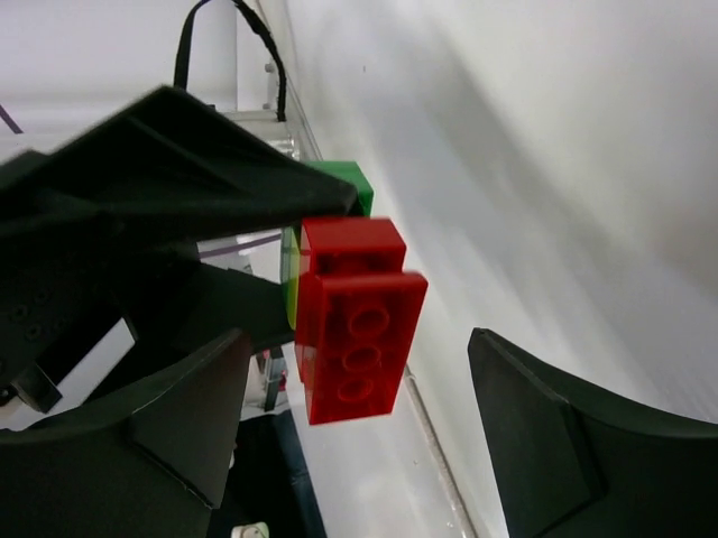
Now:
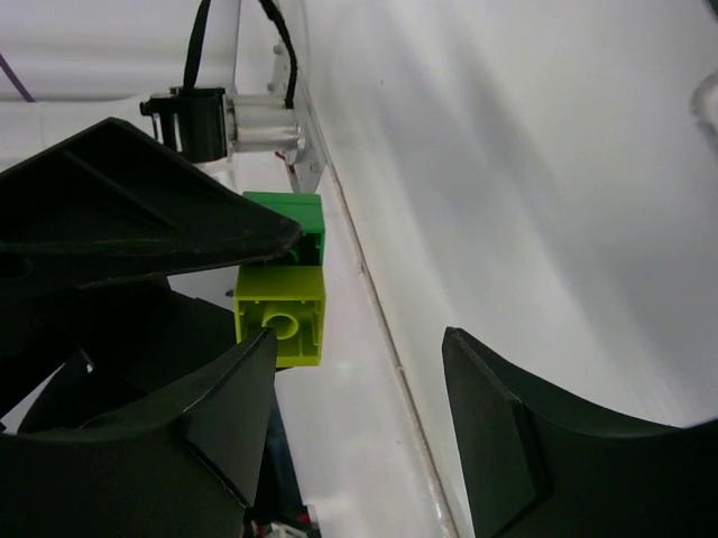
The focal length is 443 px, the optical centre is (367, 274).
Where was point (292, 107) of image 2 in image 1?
[284, 119]
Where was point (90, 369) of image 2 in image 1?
moved
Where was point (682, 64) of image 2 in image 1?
out of view
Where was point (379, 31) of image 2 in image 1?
[360, 25]
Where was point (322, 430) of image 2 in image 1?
[341, 463]
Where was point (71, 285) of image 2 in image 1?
moved
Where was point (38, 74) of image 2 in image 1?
[52, 125]
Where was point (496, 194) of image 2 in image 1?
[489, 160]
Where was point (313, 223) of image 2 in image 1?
moved
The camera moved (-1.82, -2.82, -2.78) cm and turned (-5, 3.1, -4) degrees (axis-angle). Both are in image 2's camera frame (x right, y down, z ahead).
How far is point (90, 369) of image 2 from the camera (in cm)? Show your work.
Match in image 1: it moved, so can't triangulate
Estimated depth ~ 19.0 cm
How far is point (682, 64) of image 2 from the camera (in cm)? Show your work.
Match in image 1: out of view, so can't triangulate
Estimated depth ~ 15.5 cm
